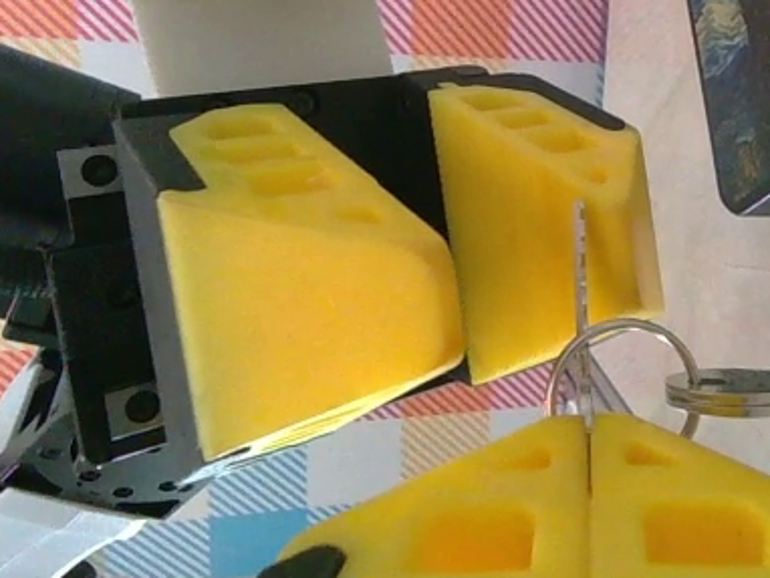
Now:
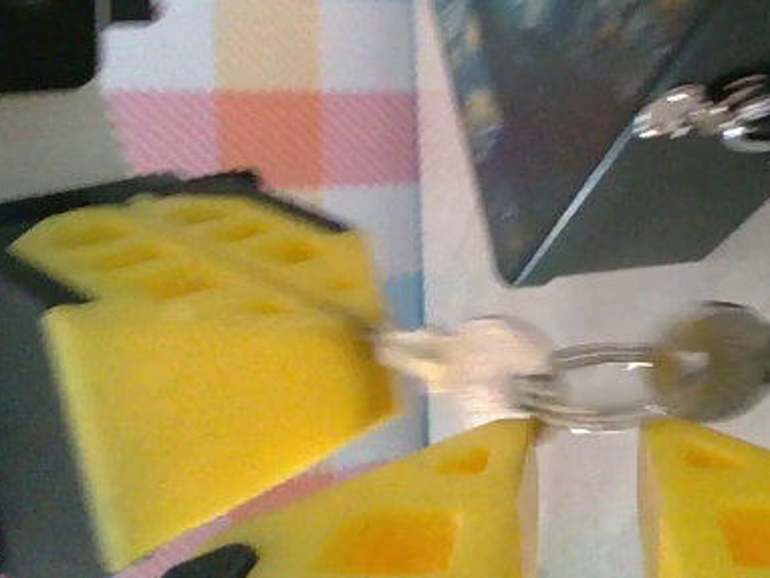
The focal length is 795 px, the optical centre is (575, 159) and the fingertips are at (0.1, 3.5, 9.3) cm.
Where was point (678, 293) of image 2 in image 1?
out of view
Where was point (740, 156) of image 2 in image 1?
out of view
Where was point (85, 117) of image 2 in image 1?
[351, 16]
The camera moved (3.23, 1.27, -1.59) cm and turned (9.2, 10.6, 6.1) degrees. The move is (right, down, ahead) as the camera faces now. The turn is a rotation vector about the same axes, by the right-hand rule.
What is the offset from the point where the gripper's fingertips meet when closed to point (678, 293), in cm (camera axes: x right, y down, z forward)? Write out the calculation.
In image 1: out of view, so can't triangulate
Depth by eye: about 34.2 cm
Right of the camera = (x - centre x) * depth / focal length = (678 - 575) * 34.2 / 795 = 4.4 cm
Down from the camera = (y - centre y) * depth / focal length = (293 - 159) * 34.2 / 795 = 5.8 cm
Offset = (right, down, depth) - fingertips = (4.4, 5.8, 34.2) - (0.1, 3.5, 9.3) = (4.3, 2.3, 24.9) cm
Between the fingers? no
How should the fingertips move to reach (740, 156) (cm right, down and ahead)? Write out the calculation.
In image 1: out of view, so can't triangulate
Depth by eye: about 24.5 cm
Right of the camera = (x - centre x) * depth / focal length = (740 - 575) * 24.5 / 795 = 5.1 cm
Down from the camera = (y - centre y) * depth / focal length = (156 - 159) * 24.5 / 795 = -0.1 cm
Offset = (right, down, depth) - fingertips = (5.1, -0.1, 24.5) - (0.1, 3.5, 9.3) = (5.0, -3.6, 15.2) cm
Between the fingers? no
